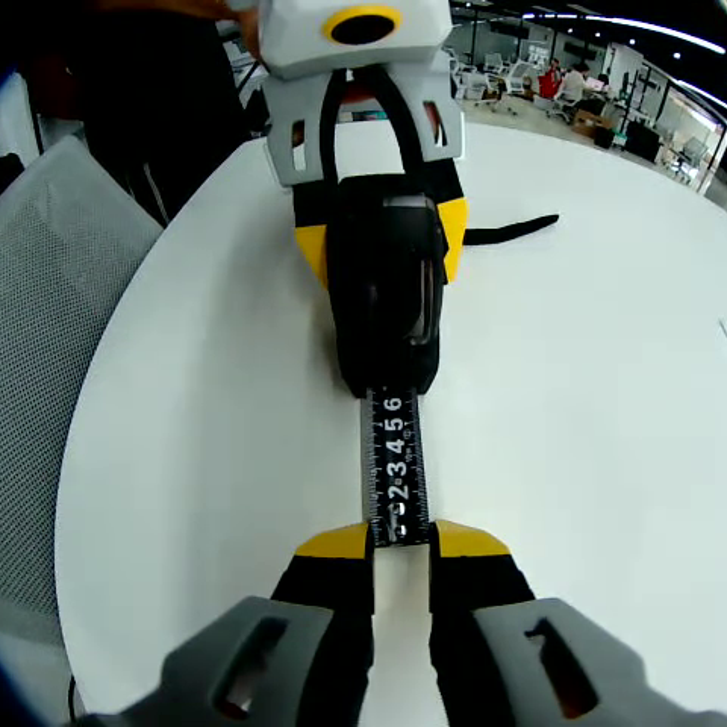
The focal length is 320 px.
(1) gripper aperture needed for the tape measure at (397, 514), in cm?
Solution: 2.4cm
